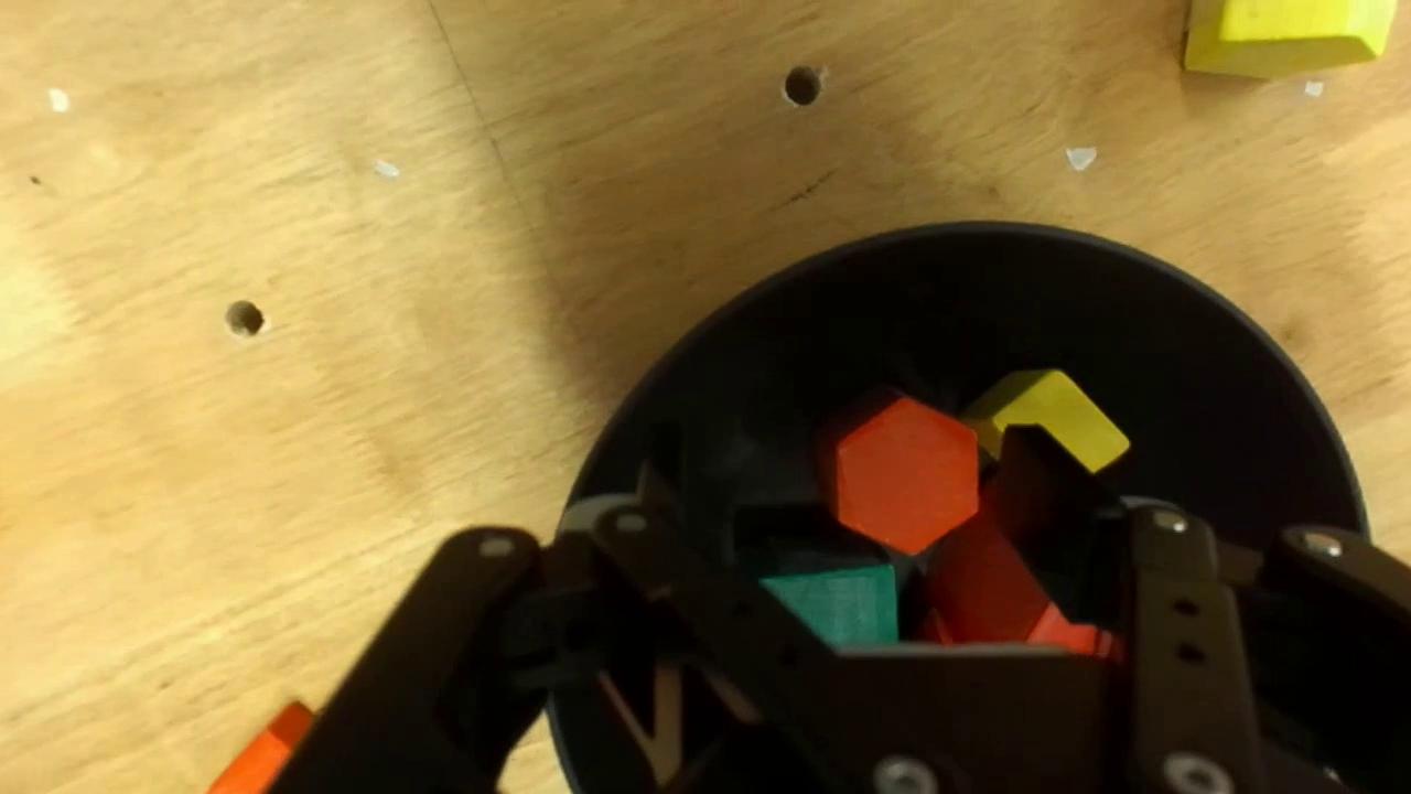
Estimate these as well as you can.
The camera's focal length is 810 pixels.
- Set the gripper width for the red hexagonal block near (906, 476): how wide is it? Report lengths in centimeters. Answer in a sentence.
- From the image, the width of the red hexagonal block near (906, 476) is estimated at 3.9 cm.
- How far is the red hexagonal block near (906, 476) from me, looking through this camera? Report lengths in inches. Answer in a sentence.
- The camera is separated from the red hexagonal block near (906, 476) by 7.6 in.
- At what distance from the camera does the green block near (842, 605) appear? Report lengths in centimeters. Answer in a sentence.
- The green block near (842, 605) appears at a camera distance of 19.9 cm.
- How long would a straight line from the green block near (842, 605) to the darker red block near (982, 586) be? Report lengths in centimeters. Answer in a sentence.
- As the crow flies, the green block near (842, 605) to the darker red block near (982, 586) is 3.9 cm.
